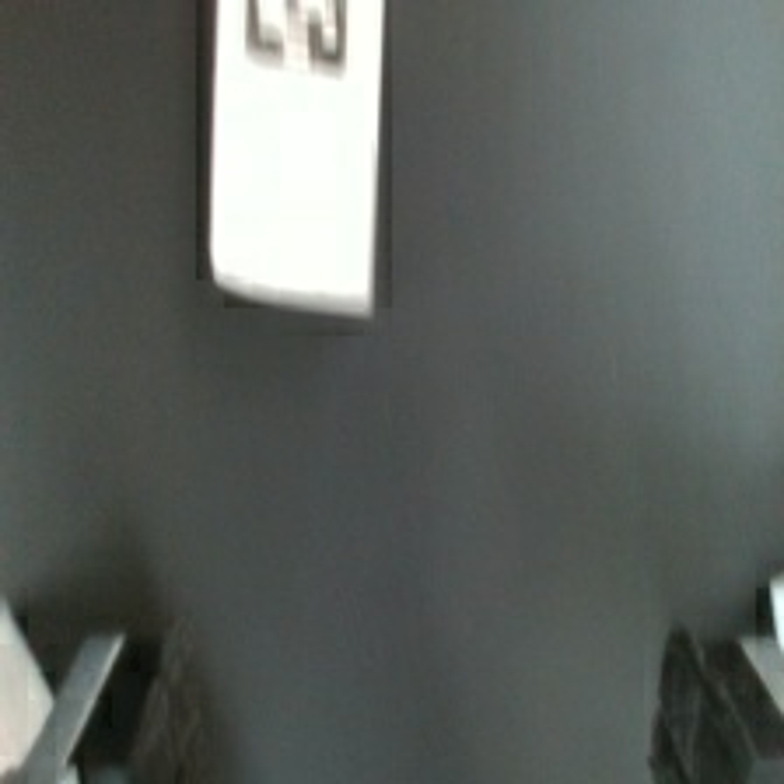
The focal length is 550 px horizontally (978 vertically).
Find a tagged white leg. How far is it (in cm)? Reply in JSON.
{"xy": [292, 159], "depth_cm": 10.6}
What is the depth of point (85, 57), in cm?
13.7
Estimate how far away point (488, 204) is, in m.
0.137
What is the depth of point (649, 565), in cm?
13.8
